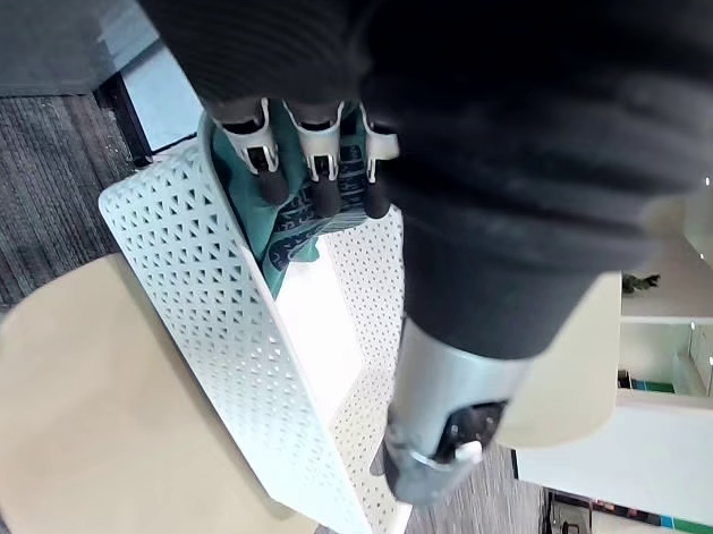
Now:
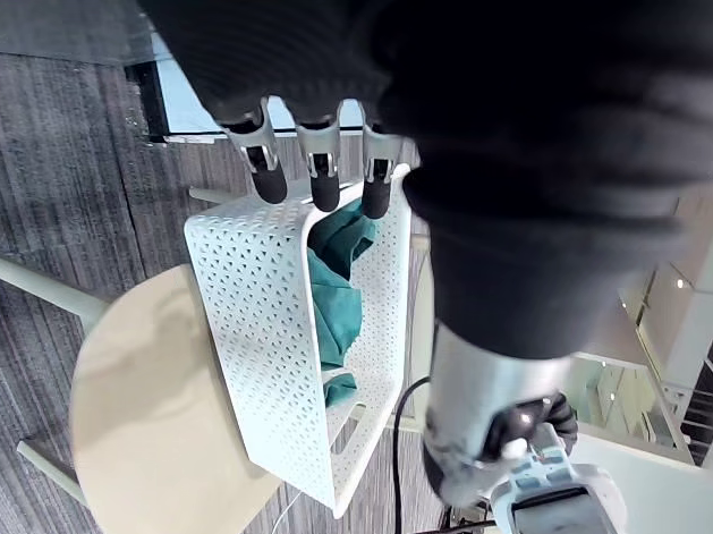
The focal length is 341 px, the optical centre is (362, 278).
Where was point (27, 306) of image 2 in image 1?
hidden
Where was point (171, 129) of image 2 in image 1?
[153, 147]
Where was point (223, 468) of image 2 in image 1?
[232, 516]
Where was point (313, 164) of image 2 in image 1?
on the gripper
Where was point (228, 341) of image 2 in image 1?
[192, 346]
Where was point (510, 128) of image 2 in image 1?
on the gripper
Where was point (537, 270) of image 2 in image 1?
on the gripper
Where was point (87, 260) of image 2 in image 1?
hidden
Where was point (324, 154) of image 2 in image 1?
on the gripper
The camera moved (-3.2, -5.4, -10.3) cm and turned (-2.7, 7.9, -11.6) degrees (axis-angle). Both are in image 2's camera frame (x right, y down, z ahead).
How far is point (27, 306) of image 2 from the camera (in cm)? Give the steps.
In image 1: hidden, so can't triangulate
Estimated depth ≈ 53.1 cm
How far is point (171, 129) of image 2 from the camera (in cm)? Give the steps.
In image 1: (153, 147)
Lens distortion: small
With the camera's turn undone = (153, 147) rotated by (2.7, -7.9, 11.6) degrees = (114, 65)
Parallax in y = 65 - 129 = -64 px
Pixels from centre = 65 - 278 = -213 px
Depth = (focal length * move down - pixels from centre * move ahead) / parallax = (341 * (-5.4) - (-213) * (-10.3)) / (-64) = (-1841.4 - 2193.9) / (-64) = -4035.3 / (-64) = 63.1 cm
